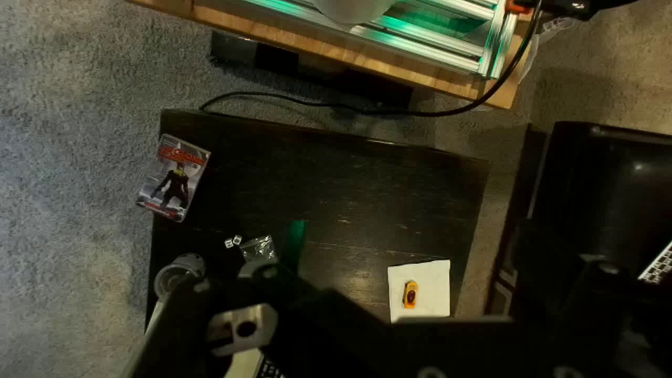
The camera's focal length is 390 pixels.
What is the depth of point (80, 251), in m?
1.316
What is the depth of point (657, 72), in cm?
141.6
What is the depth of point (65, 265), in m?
1.320
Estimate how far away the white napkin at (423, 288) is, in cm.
106.3
